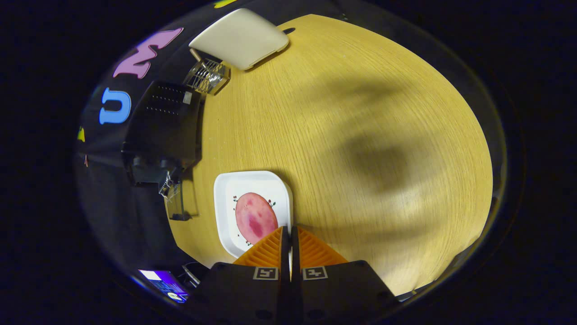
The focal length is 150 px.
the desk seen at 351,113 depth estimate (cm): 14
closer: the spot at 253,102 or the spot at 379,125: spot at 379,125
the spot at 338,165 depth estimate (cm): 14
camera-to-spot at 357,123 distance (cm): 13
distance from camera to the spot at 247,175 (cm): 18
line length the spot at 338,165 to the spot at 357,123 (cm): 5
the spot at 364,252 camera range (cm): 12
